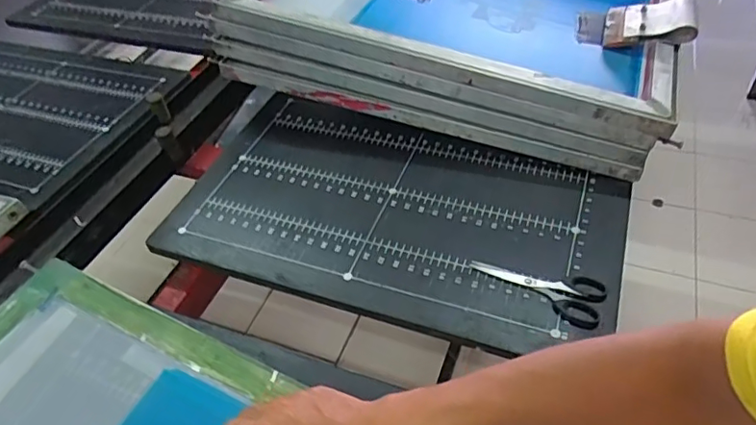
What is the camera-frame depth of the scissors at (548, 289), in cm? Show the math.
Edge pixels: (468, 264), (599, 302)
Actual size parallel to the image plane ≈ 16.0 cm
Size in pixels = √((599 - 468)² + (302 - 264)²) = 136 px
Focal length ≈ 550 px
Depth = focal length · actual size / size in pixels = 550 · 16.0 / 136 = 64.7 cm
